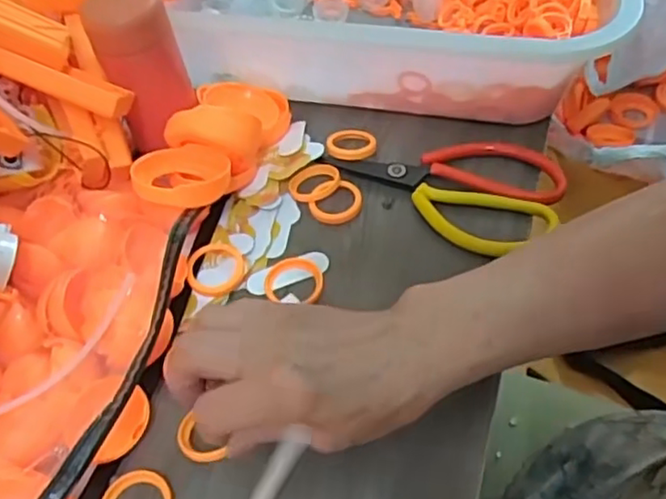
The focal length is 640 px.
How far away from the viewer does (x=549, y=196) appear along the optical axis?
399mm

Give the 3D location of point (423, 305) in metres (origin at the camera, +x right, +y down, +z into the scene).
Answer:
(0.043, 0.027, 0.306)

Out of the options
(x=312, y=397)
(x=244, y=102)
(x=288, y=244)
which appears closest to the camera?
(x=312, y=397)

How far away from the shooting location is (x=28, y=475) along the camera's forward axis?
0.291 m

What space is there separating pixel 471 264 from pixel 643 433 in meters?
0.191

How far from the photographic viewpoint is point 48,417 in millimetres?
316

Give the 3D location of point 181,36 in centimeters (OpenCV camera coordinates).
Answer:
(-10.5, -14.8, 44.5)

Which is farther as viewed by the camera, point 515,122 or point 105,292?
point 515,122

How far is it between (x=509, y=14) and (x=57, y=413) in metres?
0.406

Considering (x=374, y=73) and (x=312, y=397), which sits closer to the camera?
(x=312, y=397)

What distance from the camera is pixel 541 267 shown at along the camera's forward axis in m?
0.301

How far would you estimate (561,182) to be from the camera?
40.1cm

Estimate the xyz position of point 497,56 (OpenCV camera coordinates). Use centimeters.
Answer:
(9.7, -11.4, 37.4)

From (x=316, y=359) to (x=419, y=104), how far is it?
0.244 metres

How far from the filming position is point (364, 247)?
0.407m

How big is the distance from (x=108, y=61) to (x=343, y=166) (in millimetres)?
163

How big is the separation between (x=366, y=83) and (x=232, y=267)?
164 millimetres

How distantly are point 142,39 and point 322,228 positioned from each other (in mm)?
161

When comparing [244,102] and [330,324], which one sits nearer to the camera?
[330,324]

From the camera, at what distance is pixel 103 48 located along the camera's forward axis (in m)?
0.388

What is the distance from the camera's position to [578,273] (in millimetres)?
296

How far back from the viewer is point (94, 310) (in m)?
0.352

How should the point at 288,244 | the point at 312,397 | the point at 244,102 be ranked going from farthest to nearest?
1. the point at 244,102
2. the point at 288,244
3. the point at 312,397
